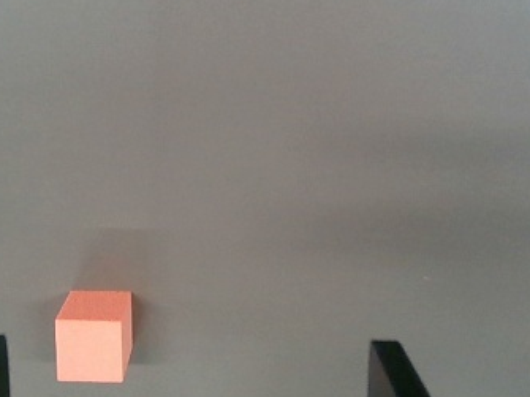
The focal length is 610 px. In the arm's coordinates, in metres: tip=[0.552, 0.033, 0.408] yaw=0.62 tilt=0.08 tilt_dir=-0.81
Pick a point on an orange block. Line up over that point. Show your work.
Orange block: pixel (95, 317)
Spot straight below the gripper: (213, 106)
Offset right in the picture ~ -0.111 m
Offset up in the picture ~ -0.188 m
Picture right, in the arm's axes = (cos(yaw), sin(yaw)) = (cos(0.62), sin(0.62)) = (0.814, 0.581)
Picture up, in the arm's axes = (-sin(yaw), cos(yaw)) = (-0.581, 0.814)
Move = offset right * picture right + offset up * picture up = -0.111 * (0.814, 0.581) + (-0.188) * (-0.581, 0.814) = (0.019, -0.218) m
New position = tip + move = (0.552, 0.033) + (0.019, -0.218) = (0.571, -0.185) m
Length of the move = sqrt(0.019**2 + (-0.218)**2) = 0.219 m
Already lined up (within 0.02 m)? 0.219 >= 0.02, so no
